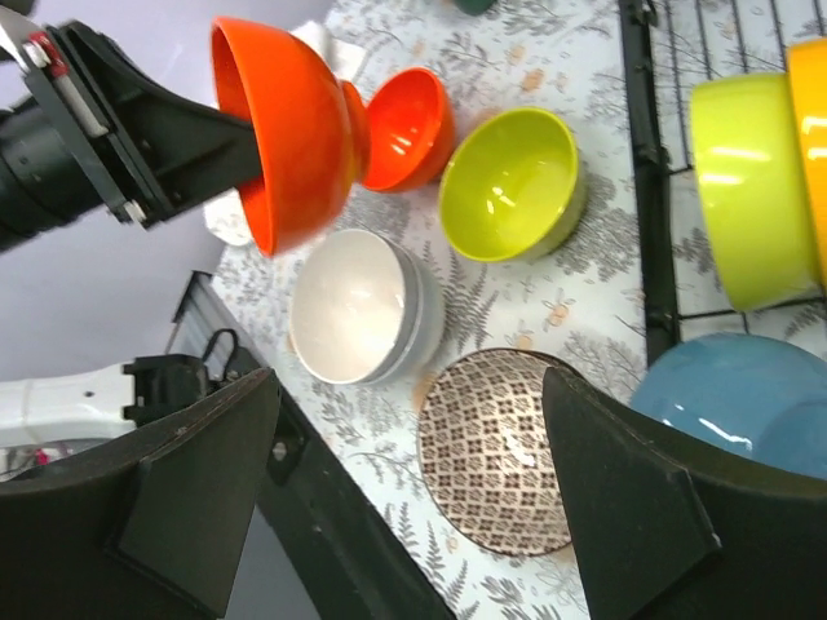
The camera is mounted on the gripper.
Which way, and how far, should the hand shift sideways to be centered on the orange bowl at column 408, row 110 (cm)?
0.5 cm to the left to line up with the orange bowl at column 408, row 110.

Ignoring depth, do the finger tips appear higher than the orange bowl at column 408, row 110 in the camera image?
No.

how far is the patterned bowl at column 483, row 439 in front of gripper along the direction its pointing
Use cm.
Roughly 7.5 cm ahead of the tips.

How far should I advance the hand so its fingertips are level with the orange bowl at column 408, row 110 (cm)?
35.6 cm in the pointing direction.

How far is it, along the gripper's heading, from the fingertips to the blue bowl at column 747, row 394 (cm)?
Around 2.0 cm forward.

